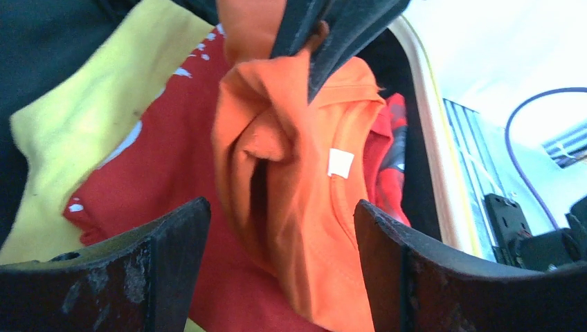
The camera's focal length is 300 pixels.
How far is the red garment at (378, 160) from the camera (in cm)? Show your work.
Real size ≈ 3.4 cm
Endpoints: (363, 161), (403, 160)
Size in the image = √((403 - 363)² + (161 - 160)²) = 40 px
Depth = focal length · real size / size in the image = 300 · 3.4 / 40 = 25.5 cm
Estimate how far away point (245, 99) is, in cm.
10.3
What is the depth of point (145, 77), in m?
0.23
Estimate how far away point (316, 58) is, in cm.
10.0
